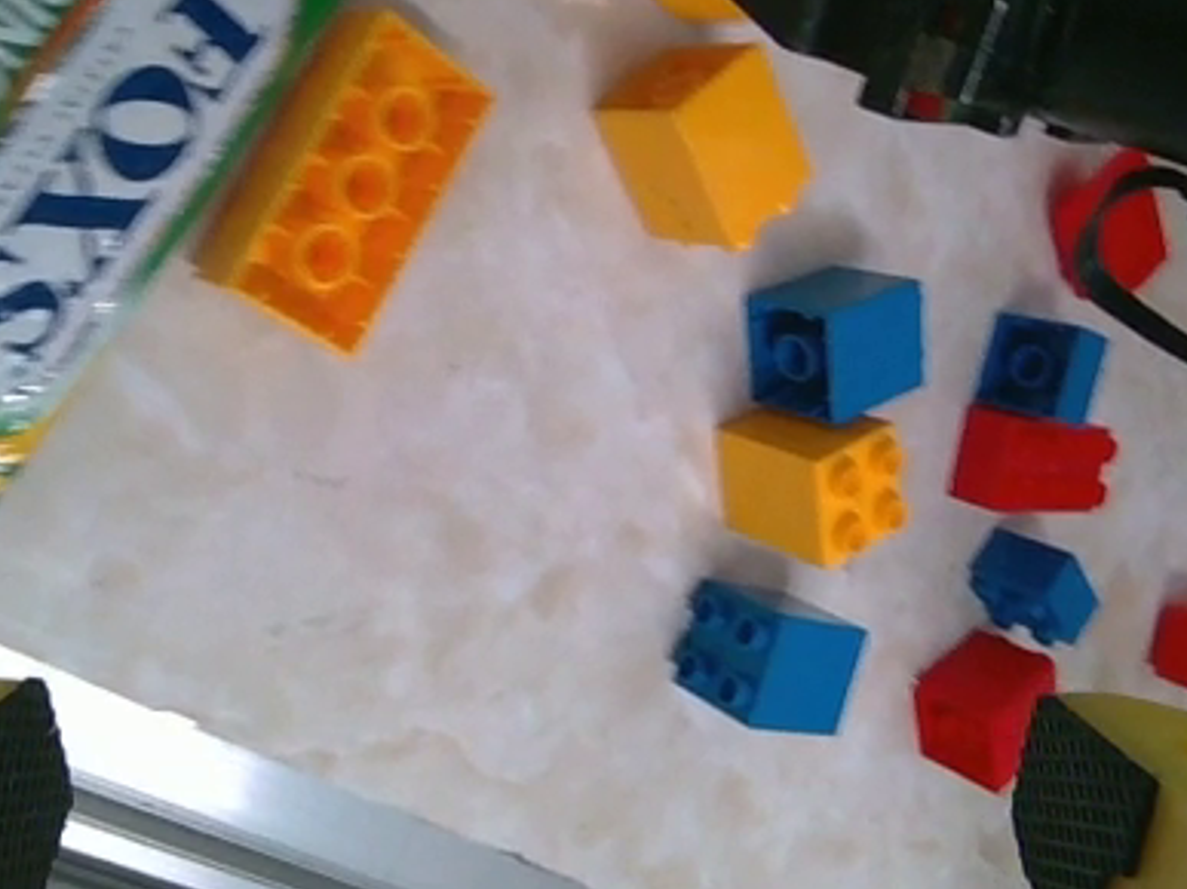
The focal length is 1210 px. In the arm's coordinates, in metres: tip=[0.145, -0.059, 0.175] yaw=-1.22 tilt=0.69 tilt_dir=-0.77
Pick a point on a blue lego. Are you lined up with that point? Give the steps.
Blue lego: at (768, 660)
Going straight down, the gripper lands at: (33, 378)
Offset right in the picture ≈ 0.177 m
Offset up in the picture ≈ -0.099 m
Picture right, in the arm's axes = (cos(yaw), sin(yaw)) = (cos(-1.22), sin(-1.22)) = (0.344, -0.939)
Picture up, in the arm's axes = (-sin(yaw), cos(yaw)) = (0.939, 0.344)
Move = offset right × picture right + offset up × picture up = 0.177 × (0.344, -0.939) + (-0.099) × (0.939, 0.344) = (-0.032, -0.200) m
New position = tip + move = (0.145, -0.059) + (-0.032, -0.200) = (0.113, -0.259) m
Distance to move = √((-0.032)² + (-0.200)²) = 0.203 m
Lined up (within 0.02 m)? 0.203 ≥ 0.02, so no
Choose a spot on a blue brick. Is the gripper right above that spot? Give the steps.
Blue brick: at (1032, 583)
Going straight down, the gripper lands at: (33, 378)
Offset right in the picture ≈ 0.310 m
Offset up in the picture ≈ -0.112 m
Picture right, in the arm's axes = (cos(yaw), sin(yaw)) = (cos(-1.22), sin(-1.22)) = (0.344, -0.939)
Picture up, in the arm's axes = (-sin(yaw), cos(yaw)) = (0.939, 0.344)
Move = offset right × picture right + offset up × picture up = 0.310 × (0.344, -0.939) + (-0.112) × (0.939, 0.344) = (0.001, -0.330) m
New position = tip + move = (0.145, -0.059) + (0.001, -0.330) = (0.146, -0.389) m
Distance to move = √(0.001² + (-0.330)²) = 0.330 m
Lined up (within 0.02 m)? 0.330 ≥ 0.02, so no
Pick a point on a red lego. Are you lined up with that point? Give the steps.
Red lego: at (976, 694)
Going straight down, the gripper lands at: (33, 378)
Offset right in the picture ≈ 0.289 m
Offset up in the picture ≈ -0.147 m
Picture right, in the arm's axes = (cos(yaw), sin(yaw)) = (cos(-1.22), sin(-1.22)) = (0.344, -0.939)
Picture up, in the arm's axes = (-sin(yaw), cos(yaw)) = (0.939, 0.344)
Move = offset right × picture right + offset up × picture up = 0.289 × (0.344, -0.939) + (-0.147) × (0.939, 0.344) = (-0.039, -0.322) m
New position = tip + move = (0.145, -0.059) + (-0.039, -0.322) = (0.106, -0.381) m
Distance to move = √((-0.039)² + (-0.322)²) = 0.324 m
Lined up (within 0.02 m)? 0.324 ≥ 0.02, so no
